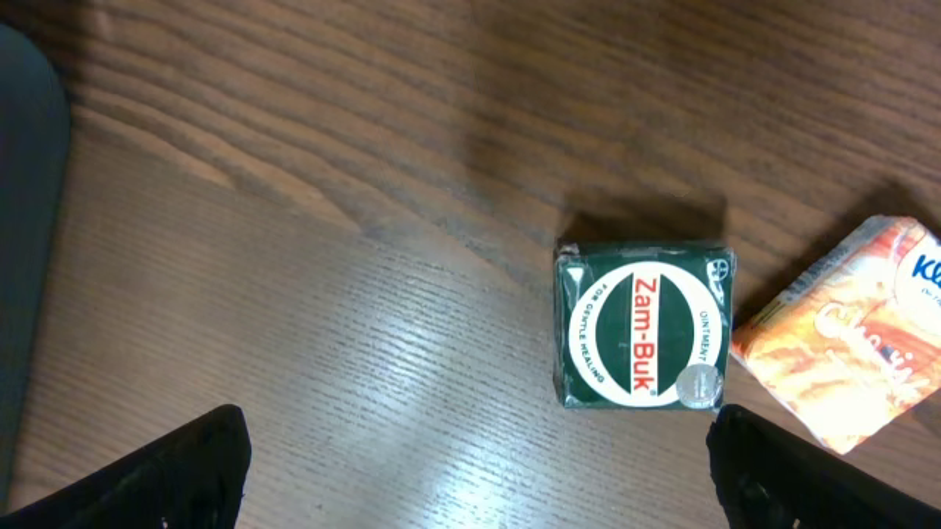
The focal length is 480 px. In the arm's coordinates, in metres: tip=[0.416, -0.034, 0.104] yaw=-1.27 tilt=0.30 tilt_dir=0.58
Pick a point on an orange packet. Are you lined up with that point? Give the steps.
Orange packet: pixel (838, 346)
Going straight down, the gripper lands at: (494, 301)
Error right in the image ≈ 0.123 m
Error up in the image ≈ -0.006 m
Image right, in the arm's axes = (cos(yaw), sin(yaw)) = (cos(-1.27), sin(-1.27)) = (0.296, -0.955)
Image up, in the arm's axes = (-sin(yaw), cos(yaw)) = (0.955, 0.296)
Move = error right × image right + error up × image up = 0.123 × (0.296, -0.955) + (-0.006) × (0.955, 0.296) = (0.031, -0.119) m
Goal = tip + move = (0.416, -0.034) + (0.031, -0.119) = (0.447, -0.153) m
Distance to move = √(0.031² + (-0.119)²) = 0.123 m
Lined up (within 0.02 m)? 0.123 ≥ 0.02, so no
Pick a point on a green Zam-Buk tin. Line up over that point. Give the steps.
Green Zam-Buk tin: pixel (641, 294)
Going straight down, the gripper lands at: (494, 301)
Error right in the image ≈ 0.055 m
Error up in the image ≈ 0.010 m
Image right, in the arm's axes = (cos(yaw), sin(yaw)) = (cos(-1.27), sin(-1.27)) = (0.296, -0.955)
Image up, in the arm's axes = (-sin(yaw), cos(yaw)) = (0.955, 0.296)
Move = error right × image right + error up × image up = 0.055 × (0.296, -0.955) + 0.010 × (0.955, 0.296) = (0.026, -0.050) m
Goal = tip + move = (0.416, -0.034) + (0.026, -0.050) = (0.442, -0.084) m
Distance to move = √(0.026² + (-0.050)²) = 0.056 m
Already lined up (within 0.02 m)? 0.056 ≥ 0.02, so no
